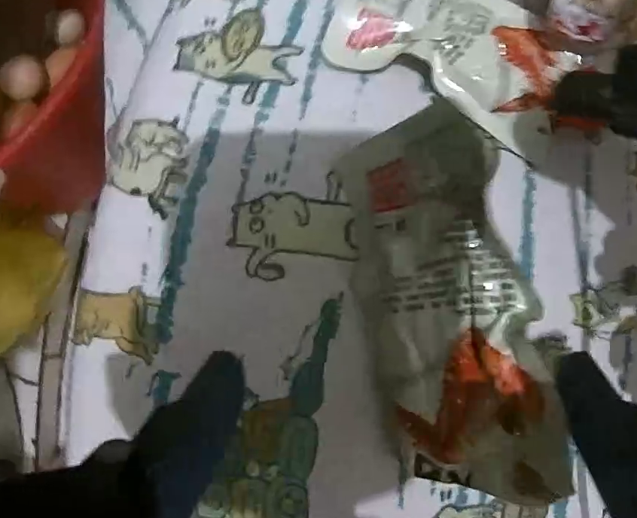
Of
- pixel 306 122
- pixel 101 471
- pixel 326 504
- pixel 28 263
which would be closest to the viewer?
pixel 101 471

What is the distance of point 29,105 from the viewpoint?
1.086 feet

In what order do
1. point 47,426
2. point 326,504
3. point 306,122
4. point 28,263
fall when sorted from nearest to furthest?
point 326,504
point 306,122
point 28,263
point 47,426

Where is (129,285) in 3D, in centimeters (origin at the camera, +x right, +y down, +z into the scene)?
(-6.8, 1.0, 15.5)

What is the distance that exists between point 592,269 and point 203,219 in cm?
15.4

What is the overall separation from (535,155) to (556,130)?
0.72 inches

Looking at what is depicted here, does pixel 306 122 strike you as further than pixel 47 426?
No

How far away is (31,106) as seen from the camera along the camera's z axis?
33.2 cm

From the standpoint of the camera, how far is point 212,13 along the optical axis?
6.82 inches

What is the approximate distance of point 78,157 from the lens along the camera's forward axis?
12.83 inches

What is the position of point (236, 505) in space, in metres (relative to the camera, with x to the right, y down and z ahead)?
(-0.032, 0.086, 0.145)

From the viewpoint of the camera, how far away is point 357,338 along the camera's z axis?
0.514 feet

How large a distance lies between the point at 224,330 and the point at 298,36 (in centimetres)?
11.9

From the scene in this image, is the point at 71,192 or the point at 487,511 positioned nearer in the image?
the point at 487,511

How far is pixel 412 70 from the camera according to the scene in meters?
0.176

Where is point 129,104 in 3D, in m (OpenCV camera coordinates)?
(-0.077, -0.059, 0.167)

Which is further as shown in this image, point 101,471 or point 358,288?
point 358,288

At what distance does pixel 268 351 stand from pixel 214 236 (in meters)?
0.044

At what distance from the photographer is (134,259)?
0.156 metres

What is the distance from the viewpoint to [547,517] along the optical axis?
0.146 meters

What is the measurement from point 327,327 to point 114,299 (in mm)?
76

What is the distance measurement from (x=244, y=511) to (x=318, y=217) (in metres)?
0.109

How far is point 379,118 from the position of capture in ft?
0.561
